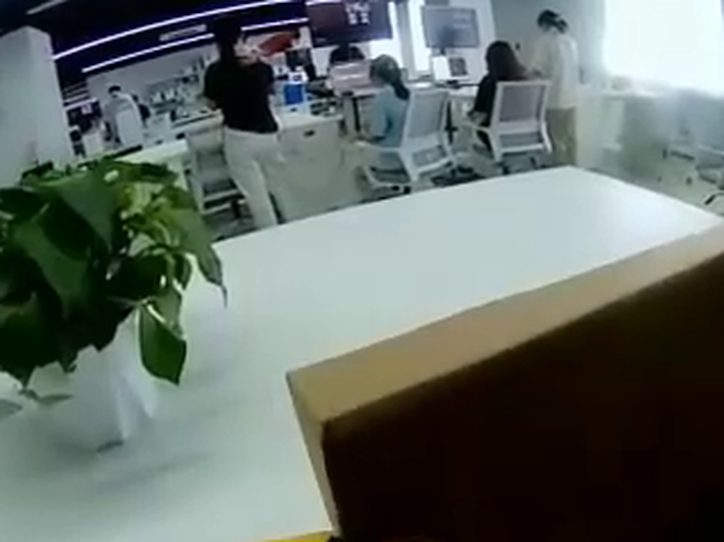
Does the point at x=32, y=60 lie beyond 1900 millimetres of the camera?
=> yes
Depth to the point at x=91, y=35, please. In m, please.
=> 4.863 metres
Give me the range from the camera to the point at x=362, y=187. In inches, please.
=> 120.6 inches
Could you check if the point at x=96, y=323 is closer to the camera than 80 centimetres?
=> yes
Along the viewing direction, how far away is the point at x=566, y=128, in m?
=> 3.240 metres
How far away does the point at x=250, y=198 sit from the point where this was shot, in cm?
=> 279.2 centimetres
